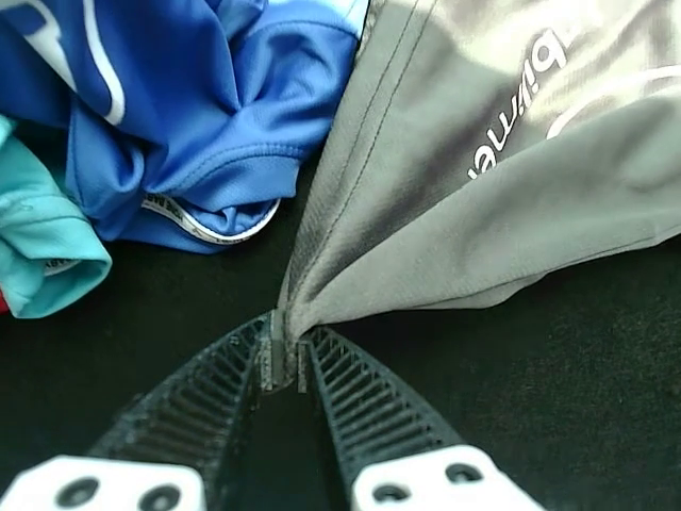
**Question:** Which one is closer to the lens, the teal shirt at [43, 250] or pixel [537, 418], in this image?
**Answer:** the teal shirt at [43, 250]

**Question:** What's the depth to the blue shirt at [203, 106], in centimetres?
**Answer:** 19.3 centimeters

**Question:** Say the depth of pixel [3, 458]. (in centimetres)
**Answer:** 25.8 centimeters

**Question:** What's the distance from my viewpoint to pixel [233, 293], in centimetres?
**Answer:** 24.1 centimeters

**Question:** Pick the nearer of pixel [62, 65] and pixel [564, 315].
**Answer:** pixel [62, 65]

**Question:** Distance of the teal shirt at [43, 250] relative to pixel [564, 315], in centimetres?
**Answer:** 22.3 centimeters

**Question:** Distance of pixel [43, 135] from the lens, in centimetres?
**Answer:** 18.5 centimeters

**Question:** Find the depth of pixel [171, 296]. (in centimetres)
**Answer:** 24.4 centimeters

